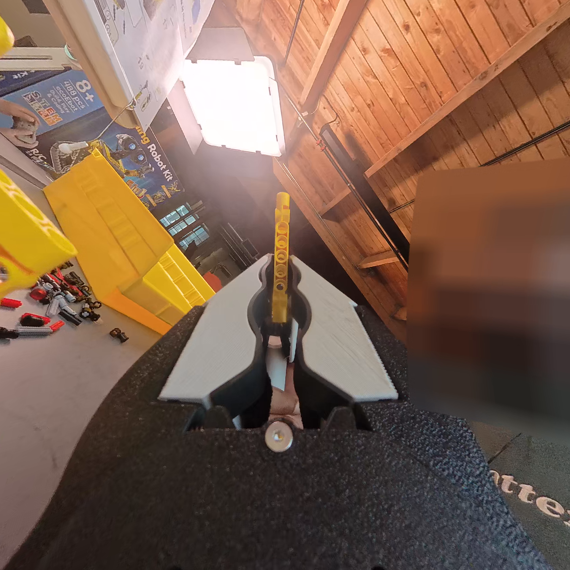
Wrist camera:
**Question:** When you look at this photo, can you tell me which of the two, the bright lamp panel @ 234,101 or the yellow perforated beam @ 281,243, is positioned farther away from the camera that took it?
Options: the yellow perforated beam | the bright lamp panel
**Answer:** the bright lamp panel

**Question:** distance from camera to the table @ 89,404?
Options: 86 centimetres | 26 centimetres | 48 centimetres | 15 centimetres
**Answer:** 15 centimetres

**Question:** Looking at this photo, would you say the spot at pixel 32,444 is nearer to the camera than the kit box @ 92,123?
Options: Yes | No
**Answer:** Yes

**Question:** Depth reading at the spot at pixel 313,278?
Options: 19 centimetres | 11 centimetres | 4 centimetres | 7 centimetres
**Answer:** 11 centimetres

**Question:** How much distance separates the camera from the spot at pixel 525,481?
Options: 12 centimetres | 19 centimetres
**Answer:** 19 centimetres

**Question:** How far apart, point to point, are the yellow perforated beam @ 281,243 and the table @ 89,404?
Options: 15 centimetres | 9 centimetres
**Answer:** 15 centimetres

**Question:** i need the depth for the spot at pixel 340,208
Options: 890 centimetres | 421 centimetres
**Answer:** 421 centimetres

